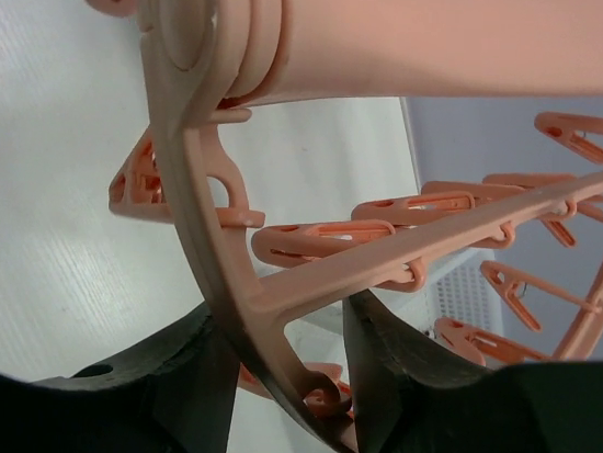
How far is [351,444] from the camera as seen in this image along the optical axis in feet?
0.364

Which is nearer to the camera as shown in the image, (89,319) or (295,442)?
(89,319)

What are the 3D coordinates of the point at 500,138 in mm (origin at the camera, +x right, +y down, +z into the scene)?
(265, -117, 570)

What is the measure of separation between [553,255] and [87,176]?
0.565 metres

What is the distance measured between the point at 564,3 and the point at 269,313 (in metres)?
0.115

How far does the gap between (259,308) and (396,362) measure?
0.111 ft

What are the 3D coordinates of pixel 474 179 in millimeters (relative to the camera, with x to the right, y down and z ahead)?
(248, -68, 618)

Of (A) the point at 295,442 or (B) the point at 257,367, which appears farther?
(A) the point at 295,442

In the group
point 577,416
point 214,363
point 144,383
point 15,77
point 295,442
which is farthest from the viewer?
point 295,442

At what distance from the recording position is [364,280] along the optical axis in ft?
0.373

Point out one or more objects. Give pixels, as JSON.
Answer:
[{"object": "round salmon-pink plastic hanger", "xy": [188, 181]}]

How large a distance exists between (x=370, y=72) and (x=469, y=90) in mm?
32

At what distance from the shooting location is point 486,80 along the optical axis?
0.114 metres

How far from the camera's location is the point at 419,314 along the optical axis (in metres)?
0.710

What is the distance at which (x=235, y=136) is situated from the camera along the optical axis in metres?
0.474

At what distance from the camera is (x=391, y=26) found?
9.8 cm

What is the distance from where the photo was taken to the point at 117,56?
394mm

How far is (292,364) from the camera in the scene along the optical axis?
10.5 cm
